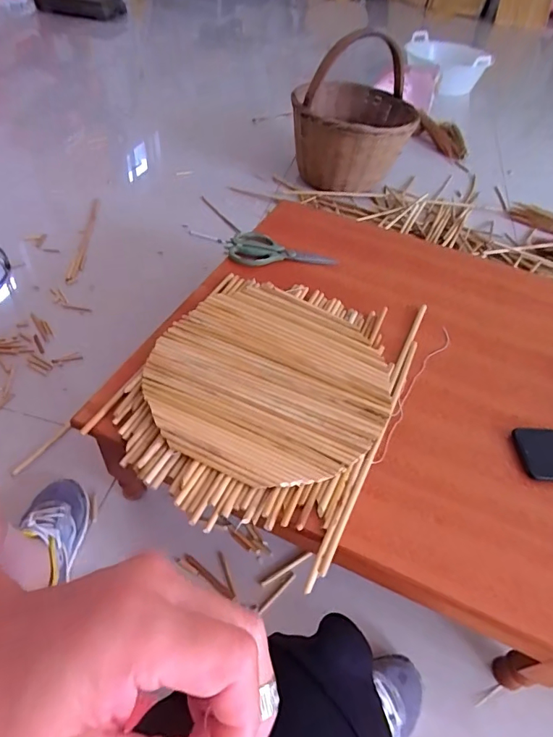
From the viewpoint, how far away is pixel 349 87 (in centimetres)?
175.4

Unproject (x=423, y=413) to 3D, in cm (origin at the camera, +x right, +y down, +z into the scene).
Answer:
(21.2, 6.4, 65.9)

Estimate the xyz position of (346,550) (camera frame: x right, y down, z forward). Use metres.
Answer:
(0.080, 0.208, 0.523)

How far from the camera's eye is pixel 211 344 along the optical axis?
2.262 feet

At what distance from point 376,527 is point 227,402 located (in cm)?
24.8

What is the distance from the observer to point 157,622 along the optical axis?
149 millimetres

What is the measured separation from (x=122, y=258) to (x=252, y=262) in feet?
1.824

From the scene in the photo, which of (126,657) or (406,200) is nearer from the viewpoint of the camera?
(126,657)

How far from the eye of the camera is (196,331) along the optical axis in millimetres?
713

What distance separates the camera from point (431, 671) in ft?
2.305

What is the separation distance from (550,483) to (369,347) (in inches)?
12.13

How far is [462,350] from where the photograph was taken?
2.492ft

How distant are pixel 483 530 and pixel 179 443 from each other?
0.390m

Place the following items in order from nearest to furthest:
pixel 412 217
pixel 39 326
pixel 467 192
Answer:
pixel 39 326, pixel 412 217, pixel 467 192

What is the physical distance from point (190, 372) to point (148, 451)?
0.133 meters

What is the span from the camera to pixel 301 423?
0.608 meters

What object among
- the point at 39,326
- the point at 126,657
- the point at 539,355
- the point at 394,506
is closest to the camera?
the point at 126,657

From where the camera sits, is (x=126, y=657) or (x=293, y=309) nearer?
(x=126, y=657)

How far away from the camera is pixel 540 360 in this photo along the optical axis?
0.762 m

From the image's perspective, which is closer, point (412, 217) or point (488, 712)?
point (488, 712)

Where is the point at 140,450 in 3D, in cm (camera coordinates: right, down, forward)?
(-17.1, 10.3, 57.3)

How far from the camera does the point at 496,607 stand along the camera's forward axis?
494 mm

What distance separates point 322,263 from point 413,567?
57.7 centimetres
